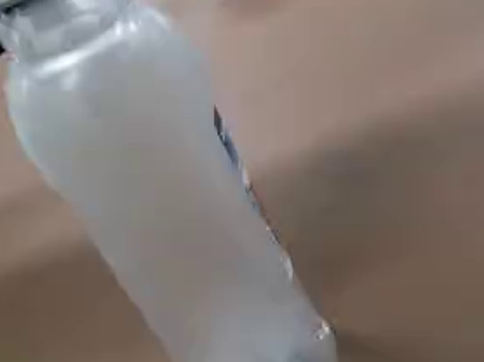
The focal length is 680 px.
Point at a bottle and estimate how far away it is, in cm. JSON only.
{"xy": [110, 98], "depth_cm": 27.3}
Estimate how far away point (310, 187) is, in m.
0.550
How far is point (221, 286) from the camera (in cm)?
32.3
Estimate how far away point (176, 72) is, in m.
0.285
